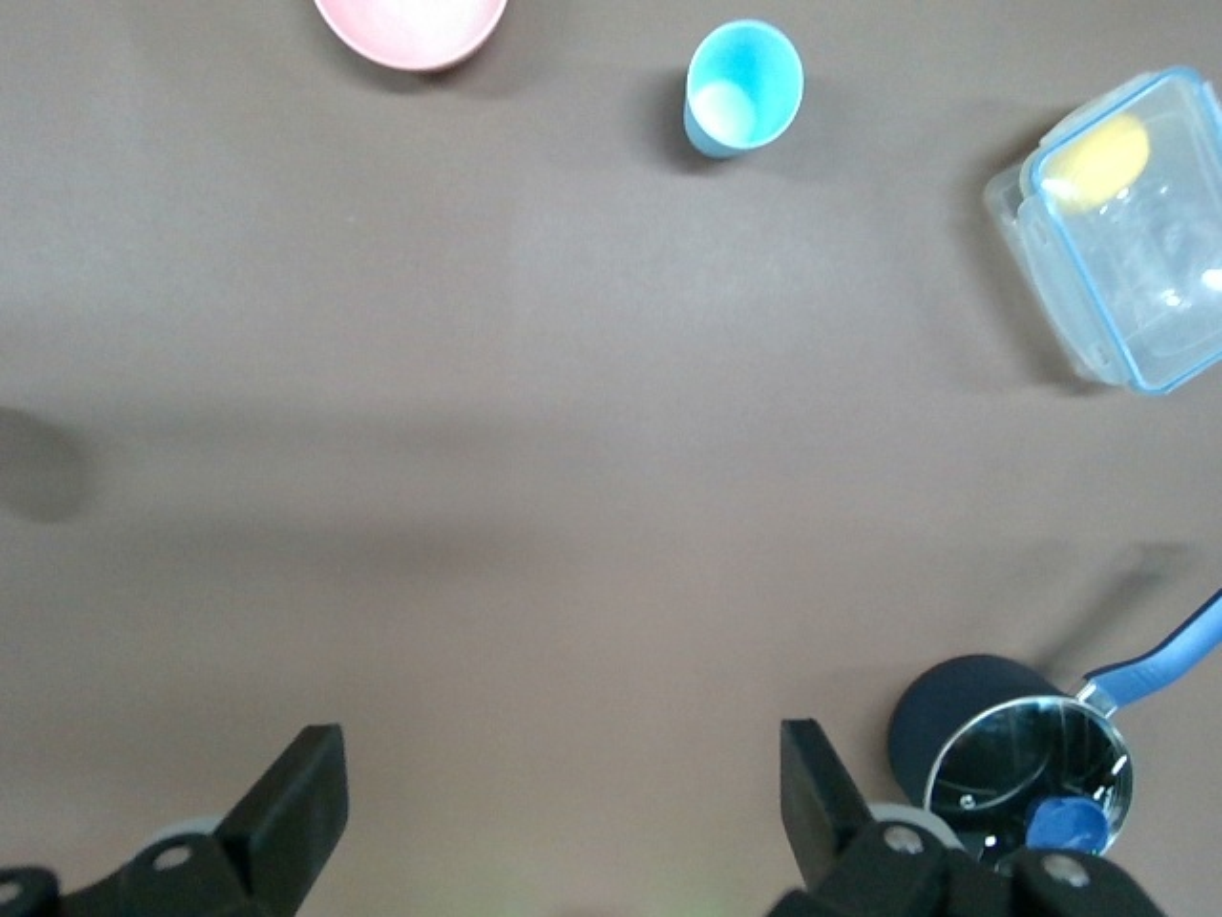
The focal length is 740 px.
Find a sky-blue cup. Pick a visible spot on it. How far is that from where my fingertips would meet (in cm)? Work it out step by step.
Where the fingertips would meet: pixel (567, 730), depth ≈ 16.4 cm
Sky-blue cup: pixel (745, 75), depth ≈ 53.7 cm
Forward = object depth − fingertip depth = 53.7 − 16.4 = 37.3 cm
Right of the fingertips ≈ 10.6 cm
Down from the fingertips ≈ -34.2 cm
Distance = √(forward² + right² + down²) = √(37.3² + 10.6² + (-34.2)²) = 51.7 cm
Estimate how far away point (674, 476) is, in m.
0.606
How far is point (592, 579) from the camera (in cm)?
61.8
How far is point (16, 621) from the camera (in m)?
0.597
